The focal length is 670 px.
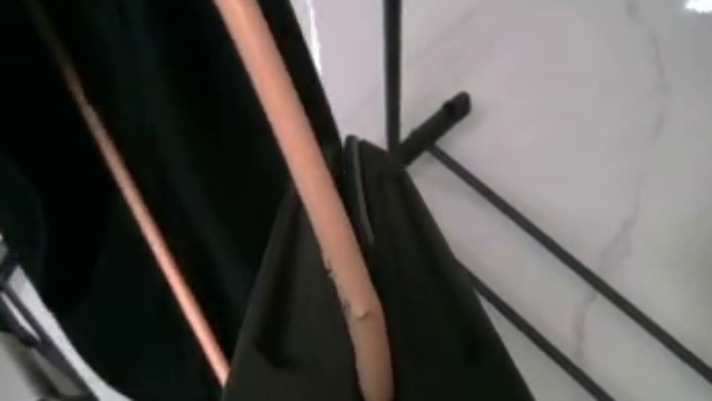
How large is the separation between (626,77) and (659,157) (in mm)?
176

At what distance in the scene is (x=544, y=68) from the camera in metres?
1.355

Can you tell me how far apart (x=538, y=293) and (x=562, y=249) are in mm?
91

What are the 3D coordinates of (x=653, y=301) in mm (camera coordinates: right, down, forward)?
(489, 165, 1162)

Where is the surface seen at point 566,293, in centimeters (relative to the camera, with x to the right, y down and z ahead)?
(35.3, 15.4, 117.3)

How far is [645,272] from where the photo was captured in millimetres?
1184

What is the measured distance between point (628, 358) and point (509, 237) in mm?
269

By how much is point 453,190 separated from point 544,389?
37.8 centimetres

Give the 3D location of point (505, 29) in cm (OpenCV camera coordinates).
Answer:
(30.4, -35.6, 140.0)

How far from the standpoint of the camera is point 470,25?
141.1 cm

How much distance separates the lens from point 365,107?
1.357 meters

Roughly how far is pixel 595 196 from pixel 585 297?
0.192m

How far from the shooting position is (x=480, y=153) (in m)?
1.296

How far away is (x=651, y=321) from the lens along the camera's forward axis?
45.04 inches

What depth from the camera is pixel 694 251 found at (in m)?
1.190

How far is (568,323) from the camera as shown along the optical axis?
3.776ft

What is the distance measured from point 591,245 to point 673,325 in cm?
17.8

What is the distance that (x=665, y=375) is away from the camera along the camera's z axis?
3.641 ft
